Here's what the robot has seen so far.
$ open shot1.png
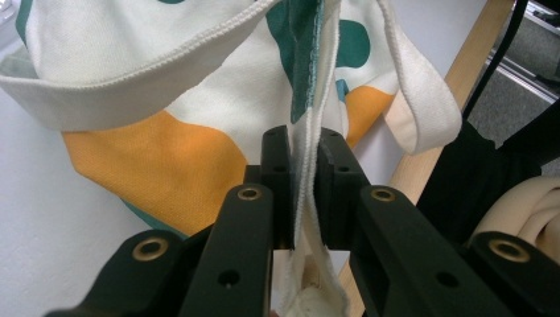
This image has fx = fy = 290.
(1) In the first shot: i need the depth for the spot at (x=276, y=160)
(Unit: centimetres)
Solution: 9.2 centimeters
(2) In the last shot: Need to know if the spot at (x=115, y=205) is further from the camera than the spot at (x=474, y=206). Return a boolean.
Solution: False
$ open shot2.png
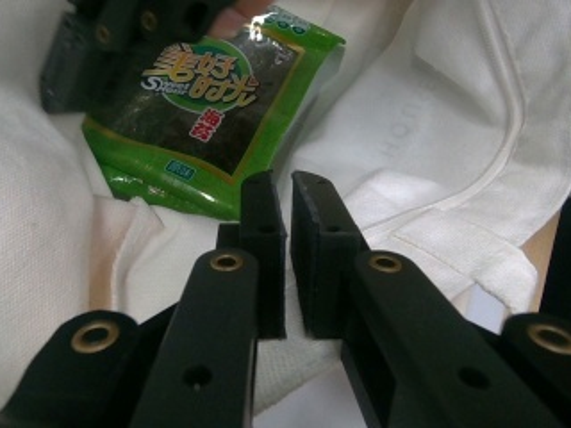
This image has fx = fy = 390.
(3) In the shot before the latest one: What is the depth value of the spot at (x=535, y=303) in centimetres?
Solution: 4.9 centimeters
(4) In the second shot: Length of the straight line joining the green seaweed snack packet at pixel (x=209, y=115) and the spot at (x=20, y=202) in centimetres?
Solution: 10.4 centimeters
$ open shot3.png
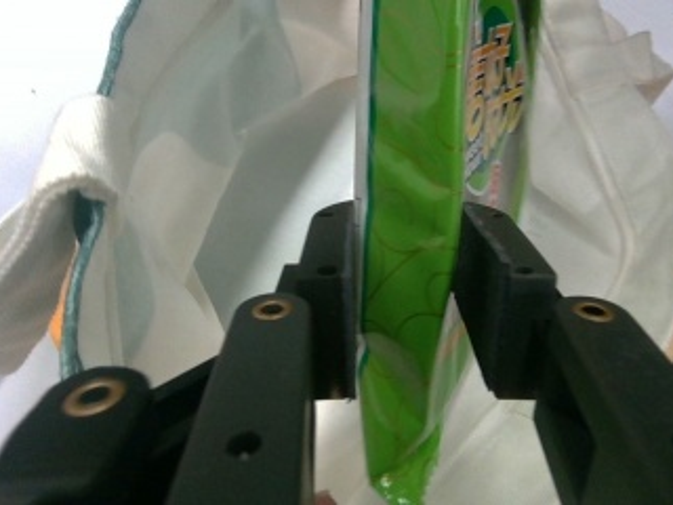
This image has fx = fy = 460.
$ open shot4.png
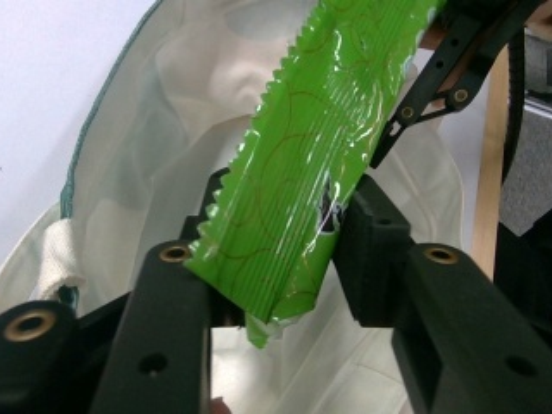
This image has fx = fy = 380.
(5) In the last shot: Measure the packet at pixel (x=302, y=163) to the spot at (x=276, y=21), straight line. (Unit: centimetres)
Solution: 22.8 centimeters
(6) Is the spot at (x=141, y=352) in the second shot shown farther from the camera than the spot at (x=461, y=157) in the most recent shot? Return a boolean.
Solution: False
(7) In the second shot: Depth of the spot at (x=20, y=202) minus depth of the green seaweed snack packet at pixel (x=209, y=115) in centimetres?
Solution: -8.4 centimeters
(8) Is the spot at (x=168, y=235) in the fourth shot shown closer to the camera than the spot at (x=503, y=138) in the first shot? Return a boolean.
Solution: True
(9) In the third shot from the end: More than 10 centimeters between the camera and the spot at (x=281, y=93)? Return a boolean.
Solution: True
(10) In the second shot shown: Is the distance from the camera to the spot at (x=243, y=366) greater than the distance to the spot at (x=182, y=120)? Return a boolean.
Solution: False
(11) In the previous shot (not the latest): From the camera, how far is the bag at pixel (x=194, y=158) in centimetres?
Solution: 19.9 centimeters
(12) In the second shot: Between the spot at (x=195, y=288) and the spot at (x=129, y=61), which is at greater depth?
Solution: The spot at (x=129, y=61)
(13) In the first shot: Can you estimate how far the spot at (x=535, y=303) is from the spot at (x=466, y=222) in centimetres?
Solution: 30.4 centimeters
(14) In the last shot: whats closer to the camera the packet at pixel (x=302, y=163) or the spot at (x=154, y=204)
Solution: The packet at pixel (x=302, y=163)
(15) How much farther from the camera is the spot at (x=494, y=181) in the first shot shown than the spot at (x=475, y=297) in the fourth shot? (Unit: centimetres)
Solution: 27.0 centimeters
